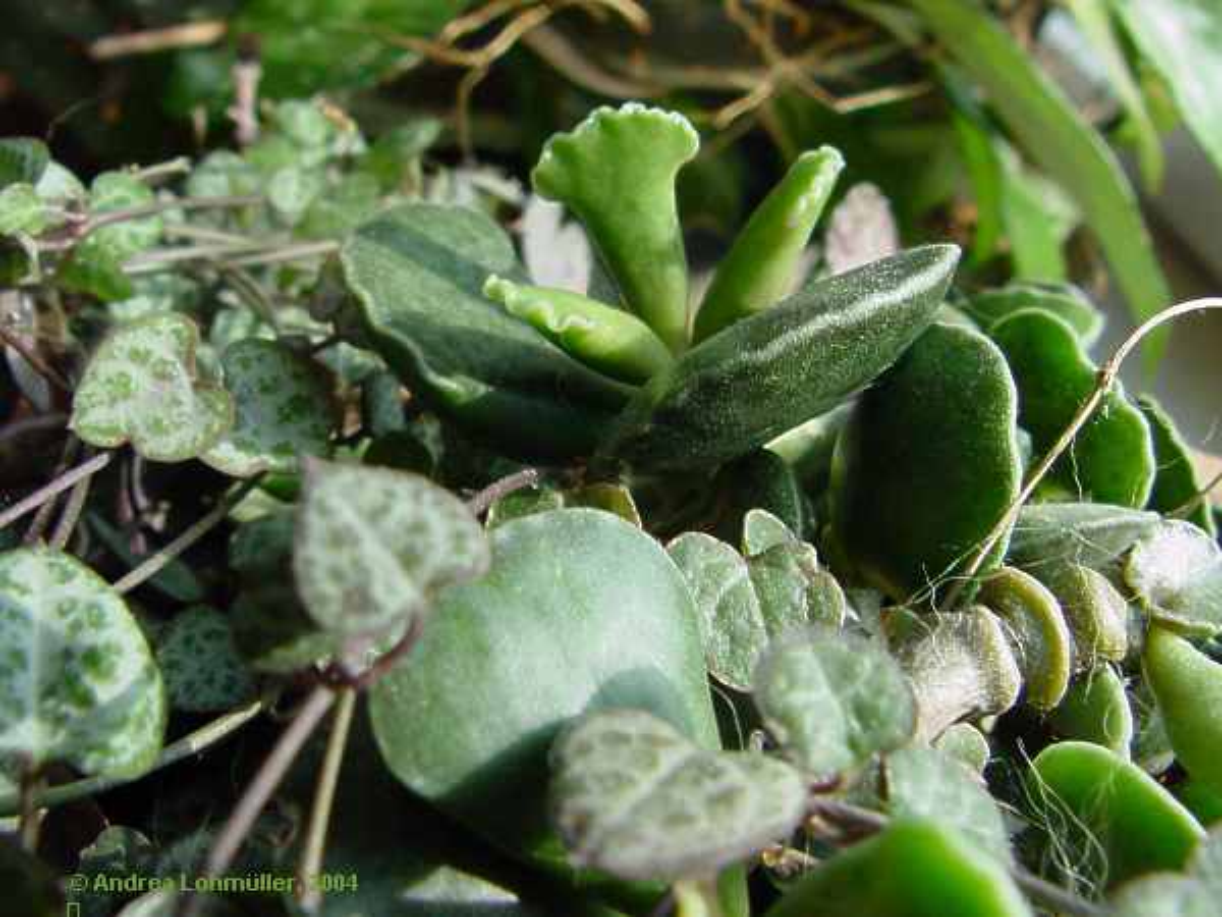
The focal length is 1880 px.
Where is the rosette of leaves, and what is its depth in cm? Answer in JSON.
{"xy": [646, 325], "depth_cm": 22.1}
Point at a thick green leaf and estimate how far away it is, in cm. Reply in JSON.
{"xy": [785, 363], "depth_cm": 18.8}
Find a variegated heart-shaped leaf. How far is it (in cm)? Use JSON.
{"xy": [664, 799], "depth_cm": 15.7}
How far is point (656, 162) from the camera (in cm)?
21.1
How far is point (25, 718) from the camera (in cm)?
17.8
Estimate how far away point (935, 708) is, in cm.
19.3
